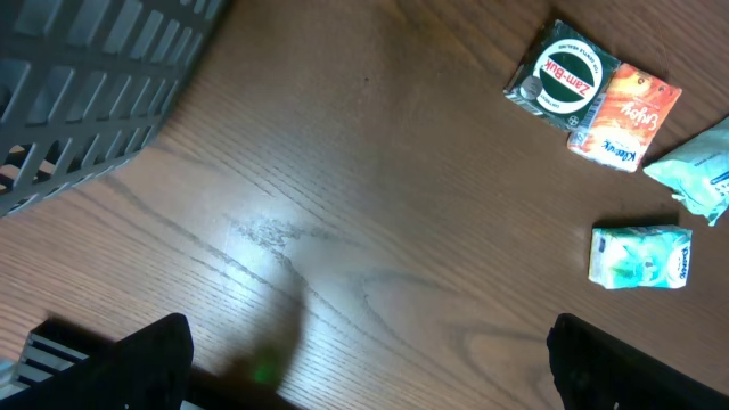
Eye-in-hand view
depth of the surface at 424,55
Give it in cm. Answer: 30.3cm
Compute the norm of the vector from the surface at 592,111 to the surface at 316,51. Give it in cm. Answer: 22.8cm
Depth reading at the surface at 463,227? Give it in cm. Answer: 33.7cm
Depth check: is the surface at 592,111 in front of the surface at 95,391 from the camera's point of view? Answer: no
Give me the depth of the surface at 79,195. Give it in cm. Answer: 31.9cm
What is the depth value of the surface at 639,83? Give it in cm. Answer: 28.5cm
